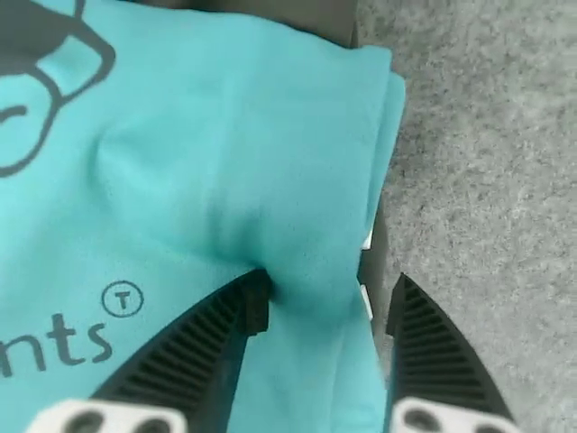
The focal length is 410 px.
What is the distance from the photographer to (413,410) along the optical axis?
0.248 ft

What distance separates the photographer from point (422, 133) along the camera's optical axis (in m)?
0.171

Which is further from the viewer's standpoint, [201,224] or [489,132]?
[489,132]

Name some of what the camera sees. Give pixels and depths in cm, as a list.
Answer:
- dark cloth (271,13): 13.5 cm
- teal shirt (179,163): 11.5 cm

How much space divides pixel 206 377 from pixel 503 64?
6.59 inches

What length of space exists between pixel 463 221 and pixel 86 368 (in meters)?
0.155

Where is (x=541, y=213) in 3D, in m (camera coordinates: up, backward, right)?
(0.002, -0.185, 0.111)

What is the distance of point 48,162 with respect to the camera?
110 mm

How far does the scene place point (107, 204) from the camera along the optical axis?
0.388 ft

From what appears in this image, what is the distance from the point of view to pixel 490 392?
82 mm

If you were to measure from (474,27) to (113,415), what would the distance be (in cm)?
18.1

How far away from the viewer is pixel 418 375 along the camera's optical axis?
8.7 cm

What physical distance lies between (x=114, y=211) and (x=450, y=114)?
5.33 inches

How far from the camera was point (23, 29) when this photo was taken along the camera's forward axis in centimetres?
11.2

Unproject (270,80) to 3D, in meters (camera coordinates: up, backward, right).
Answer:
(0.041, -0.122, -0.008)

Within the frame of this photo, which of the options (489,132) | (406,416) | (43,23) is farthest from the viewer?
(489,132)

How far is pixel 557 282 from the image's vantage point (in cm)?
19.2

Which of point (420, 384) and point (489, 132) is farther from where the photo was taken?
point (489, 132)
